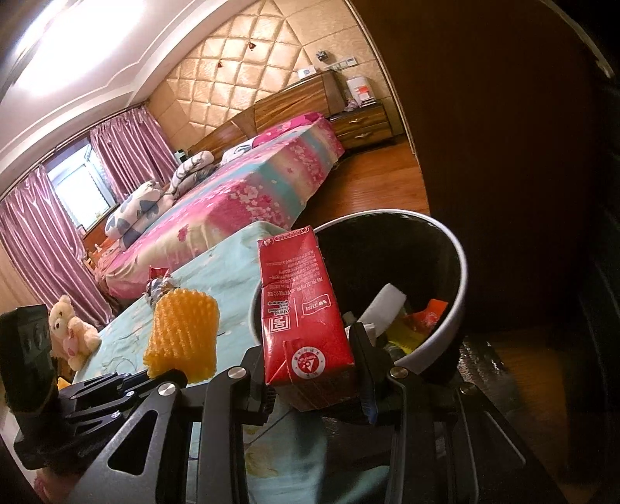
Along the camera's viewing axis, the point at column 463, row 182 is 270 millimeters out.
The distance between the lens and the foam sleeve at column 182, row 333 is 137 millimeters.
The distance separating the red rectangular drink carton at column 302, row 310 and the foam sleeve at column 182, row 333 is roughly 105 millimeters.
In this image, the depth of the red rectangular drink carton at column 302, row 310 is roughly 80 millimeters.
In camera coordinates, the point at column 407, row 159 has a depth of 1508 millimeters.
